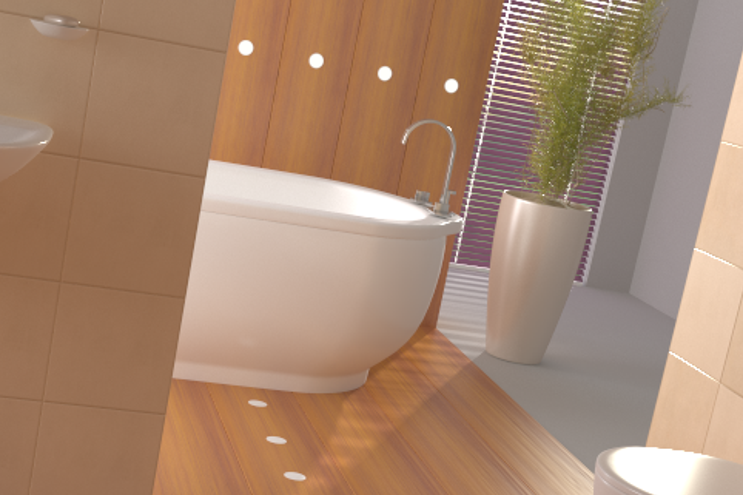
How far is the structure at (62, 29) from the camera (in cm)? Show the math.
Endpoints: (30, 23), (88, 30)
Physical size ≈ 11.5 cm
Size in the image = √((88 − 30)² + (30 − 23)²) = 58 px
Focal length ≈ 1370 px
Distance = focal length × physical size ÷ size in the image = 1370 × 11.5 ÷ 58 = 271.6 cm
